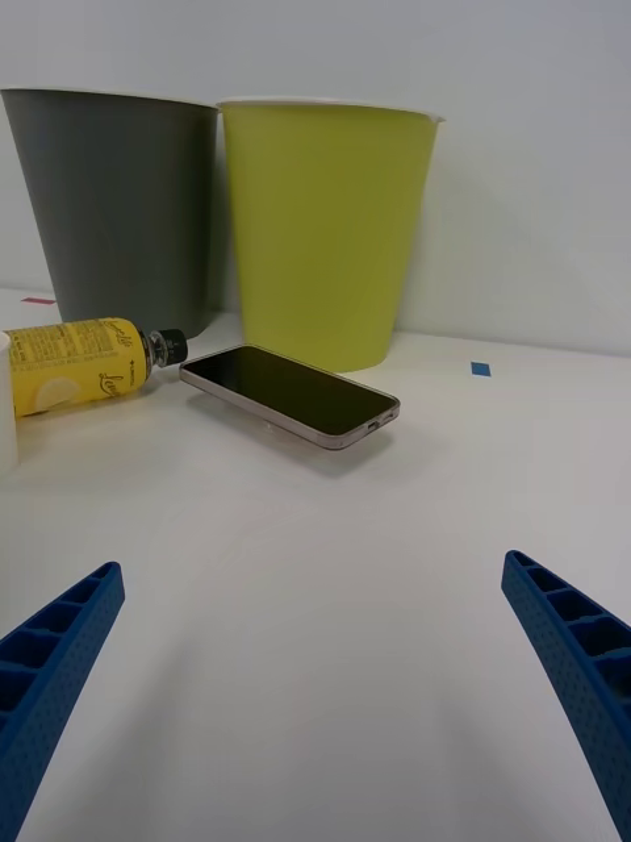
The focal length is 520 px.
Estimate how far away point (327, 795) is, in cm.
17.4
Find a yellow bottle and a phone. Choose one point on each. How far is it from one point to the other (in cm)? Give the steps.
Yellow bottle: pixel (79, 366), depth ~ 38.2 cm
Phone: pixel (291, 392), depth ~ 37.0 cm
Offset in the image plane ~ 15.9 cm
Depth offset = 38.2 - 37.0 = 1.2 cm
Straight-line distance = sqrt(offset in the image plane**2 + depth offset**2) = sqrt(15.9**2 + 1.2**2) = 15.9 cm
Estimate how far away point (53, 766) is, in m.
0.176
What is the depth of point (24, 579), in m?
0.251
